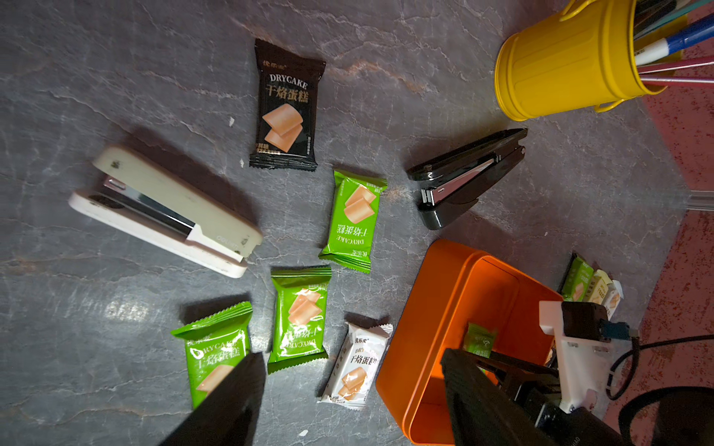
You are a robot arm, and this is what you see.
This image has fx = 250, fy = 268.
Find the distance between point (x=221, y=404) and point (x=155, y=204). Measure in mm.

About 140 millimeters

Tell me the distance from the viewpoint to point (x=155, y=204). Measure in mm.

About 159 millimeters

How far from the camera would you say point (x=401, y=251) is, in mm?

About 270 millimeters

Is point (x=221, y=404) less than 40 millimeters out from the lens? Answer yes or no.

No

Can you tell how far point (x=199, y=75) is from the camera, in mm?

About 178 millimeters

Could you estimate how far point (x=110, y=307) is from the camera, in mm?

About 175 millimeters

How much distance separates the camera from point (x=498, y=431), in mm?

About 62 millimeters

